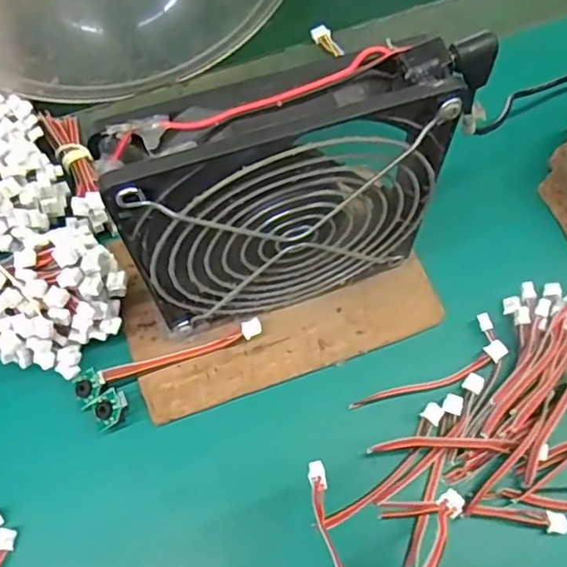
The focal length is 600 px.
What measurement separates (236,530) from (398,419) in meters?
0.084

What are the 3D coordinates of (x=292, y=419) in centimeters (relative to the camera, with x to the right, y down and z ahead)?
(0.4, 6.0, 26.5)

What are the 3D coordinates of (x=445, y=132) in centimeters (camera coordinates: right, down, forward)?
(5.8, -5.3, 21.2)

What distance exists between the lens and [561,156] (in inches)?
12.64

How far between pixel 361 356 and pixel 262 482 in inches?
2.82

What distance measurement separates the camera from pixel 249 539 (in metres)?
0.247

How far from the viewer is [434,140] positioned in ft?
0.703

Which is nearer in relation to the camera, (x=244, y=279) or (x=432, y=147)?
(x=432, y=147)

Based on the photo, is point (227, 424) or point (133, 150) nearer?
point (133, 150)

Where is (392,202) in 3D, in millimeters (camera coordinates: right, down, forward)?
(42, -31, 232)

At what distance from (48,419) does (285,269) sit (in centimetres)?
12.9

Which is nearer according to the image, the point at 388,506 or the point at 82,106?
the point at 388,506

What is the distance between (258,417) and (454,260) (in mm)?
125

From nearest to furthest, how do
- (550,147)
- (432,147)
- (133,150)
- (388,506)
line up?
1. (133,150)
2. (432,147)
3. (388,506)
4. (550,147)

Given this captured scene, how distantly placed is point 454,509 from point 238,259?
12.1cm

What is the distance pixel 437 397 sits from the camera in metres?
0.266

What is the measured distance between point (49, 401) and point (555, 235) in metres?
0.262

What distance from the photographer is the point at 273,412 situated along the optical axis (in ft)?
0.869

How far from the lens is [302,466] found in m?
0.258

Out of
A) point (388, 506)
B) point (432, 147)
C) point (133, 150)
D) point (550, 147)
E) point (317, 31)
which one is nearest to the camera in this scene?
point (133, 150)

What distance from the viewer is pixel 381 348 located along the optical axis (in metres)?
0.278

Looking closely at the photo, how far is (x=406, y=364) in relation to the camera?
10.84 inches

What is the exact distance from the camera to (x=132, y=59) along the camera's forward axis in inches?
13.27
